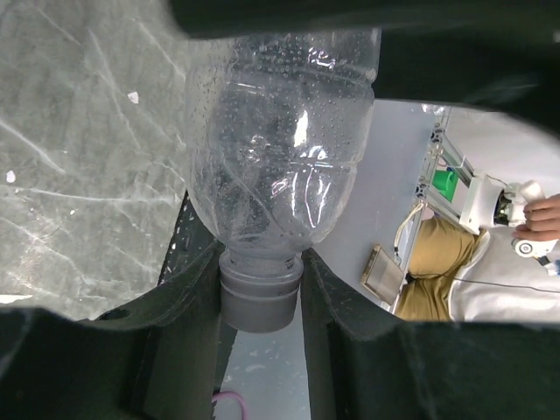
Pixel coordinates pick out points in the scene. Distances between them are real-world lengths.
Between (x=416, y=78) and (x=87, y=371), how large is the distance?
5.79 inches

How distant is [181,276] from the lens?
10.4 centimetres

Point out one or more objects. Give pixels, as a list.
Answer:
- clear plastic bottle (280,149)

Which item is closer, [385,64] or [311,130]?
[311,130]

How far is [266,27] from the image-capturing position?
0.229ft

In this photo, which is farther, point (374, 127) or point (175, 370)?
point (374, 127)

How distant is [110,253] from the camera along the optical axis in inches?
11.42

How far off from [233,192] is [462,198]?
923 millimetres

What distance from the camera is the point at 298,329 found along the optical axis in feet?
1.645

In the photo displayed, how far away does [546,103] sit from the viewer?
0.398 feet

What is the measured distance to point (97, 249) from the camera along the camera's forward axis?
28.2 centimetres

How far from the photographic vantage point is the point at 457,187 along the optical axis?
2.777 ft

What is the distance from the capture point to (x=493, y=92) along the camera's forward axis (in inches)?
5.04

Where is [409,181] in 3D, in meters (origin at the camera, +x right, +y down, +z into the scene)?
(0.257, -0.060, 0.674)

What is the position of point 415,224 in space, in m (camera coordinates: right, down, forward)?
(0.294, 0.026, 0.738)

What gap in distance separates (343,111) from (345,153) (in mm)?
14

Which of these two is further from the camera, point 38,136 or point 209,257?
point 38,136

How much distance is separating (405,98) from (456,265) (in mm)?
1114
